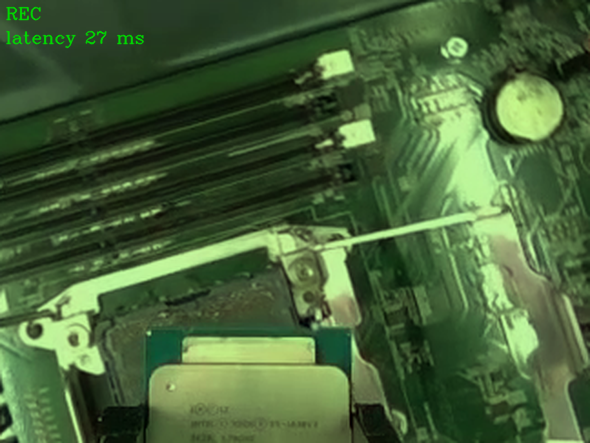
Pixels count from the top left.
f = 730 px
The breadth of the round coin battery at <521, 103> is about 2.4 cm.
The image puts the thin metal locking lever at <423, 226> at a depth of 21.7 cm.
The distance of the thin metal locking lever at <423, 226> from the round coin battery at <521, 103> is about 4.7 cm.
